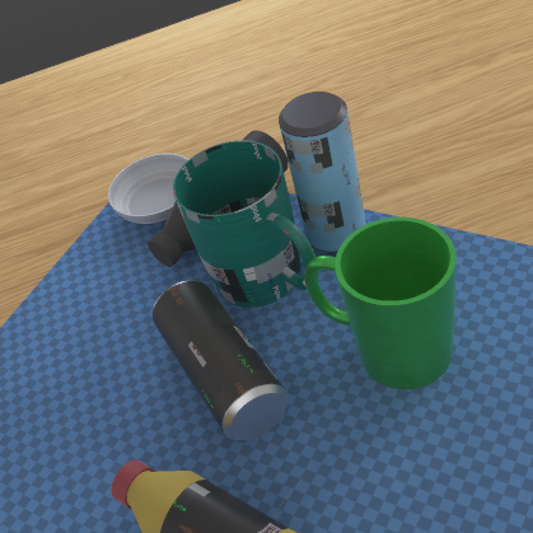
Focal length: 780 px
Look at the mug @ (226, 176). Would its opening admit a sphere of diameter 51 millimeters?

yes

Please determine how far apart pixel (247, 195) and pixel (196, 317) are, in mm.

132 millimeters

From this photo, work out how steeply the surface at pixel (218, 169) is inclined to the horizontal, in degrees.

89 deg

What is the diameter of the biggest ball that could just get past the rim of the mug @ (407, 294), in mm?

72 millimeters

